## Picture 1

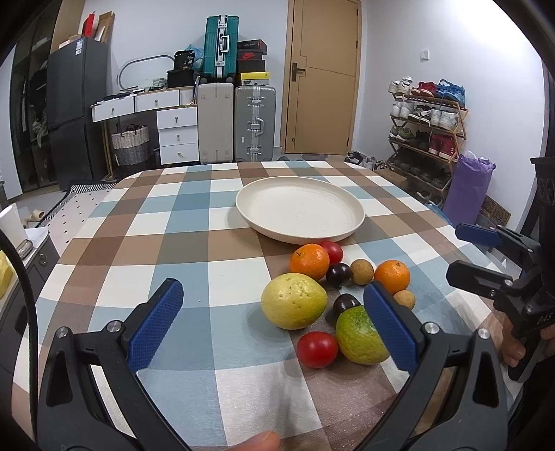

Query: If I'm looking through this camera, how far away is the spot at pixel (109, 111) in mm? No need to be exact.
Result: about 1280 millimeters
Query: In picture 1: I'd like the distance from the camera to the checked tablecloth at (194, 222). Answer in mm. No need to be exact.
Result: about 316 millimeters
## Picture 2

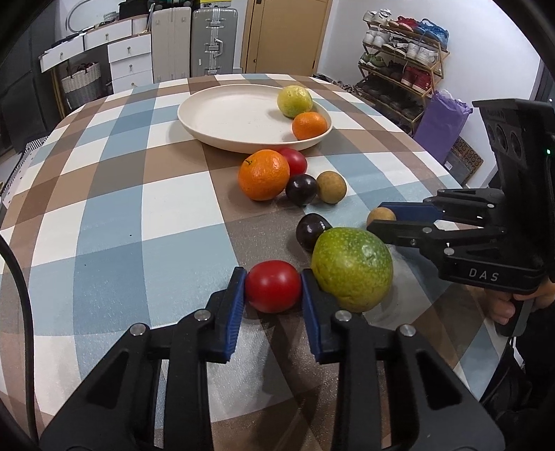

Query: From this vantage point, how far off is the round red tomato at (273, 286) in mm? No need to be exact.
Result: about 106 millimeters
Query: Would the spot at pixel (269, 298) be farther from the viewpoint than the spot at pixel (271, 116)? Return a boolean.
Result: false
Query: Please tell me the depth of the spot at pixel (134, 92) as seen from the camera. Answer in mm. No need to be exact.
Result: about 332 millimeters
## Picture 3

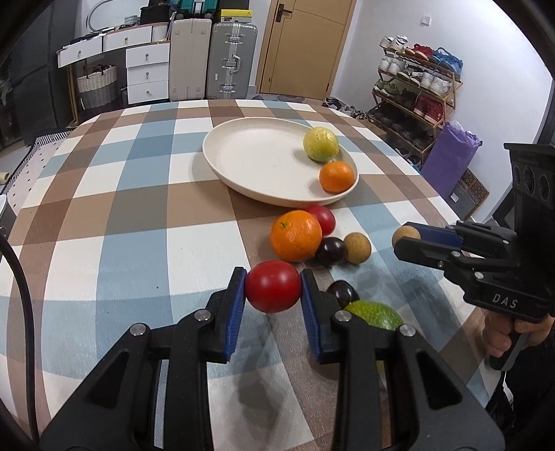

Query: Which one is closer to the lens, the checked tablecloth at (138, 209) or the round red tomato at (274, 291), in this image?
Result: the round red tomato
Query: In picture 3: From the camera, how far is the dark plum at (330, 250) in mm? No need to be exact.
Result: about 175 millimeters
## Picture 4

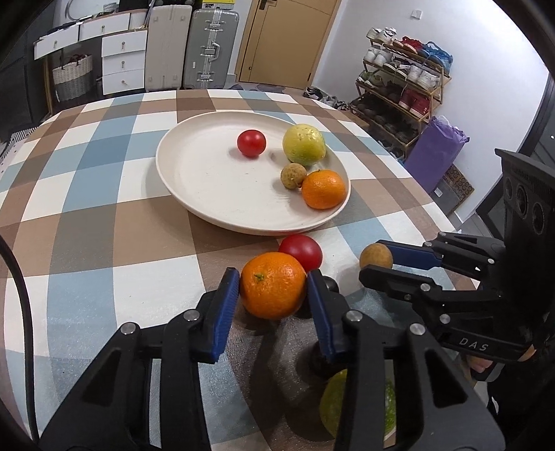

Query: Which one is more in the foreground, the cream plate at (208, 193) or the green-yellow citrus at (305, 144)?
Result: the cream plate
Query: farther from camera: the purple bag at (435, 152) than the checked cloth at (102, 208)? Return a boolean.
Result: true
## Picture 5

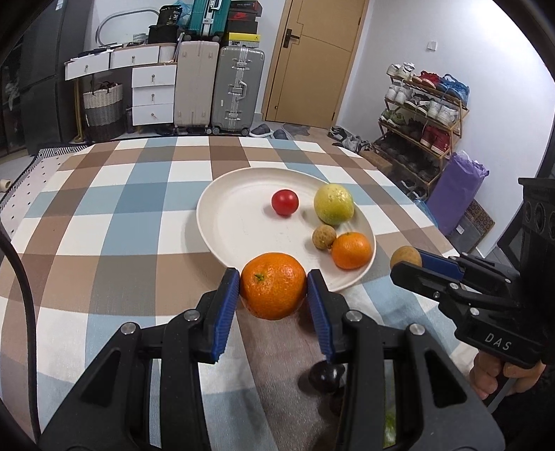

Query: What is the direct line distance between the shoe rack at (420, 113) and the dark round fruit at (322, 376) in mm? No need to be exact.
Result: about 1767 millimeters
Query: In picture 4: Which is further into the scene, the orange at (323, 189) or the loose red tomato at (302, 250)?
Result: the orange
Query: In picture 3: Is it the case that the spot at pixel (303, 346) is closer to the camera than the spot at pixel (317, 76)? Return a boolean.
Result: true
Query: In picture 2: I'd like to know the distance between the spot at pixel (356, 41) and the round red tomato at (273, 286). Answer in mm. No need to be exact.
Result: about 2790 millimeters
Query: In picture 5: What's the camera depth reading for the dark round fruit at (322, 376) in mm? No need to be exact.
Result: about 121 millimeters
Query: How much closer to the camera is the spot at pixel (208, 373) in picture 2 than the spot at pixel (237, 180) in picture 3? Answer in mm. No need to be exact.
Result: 140 millimeters
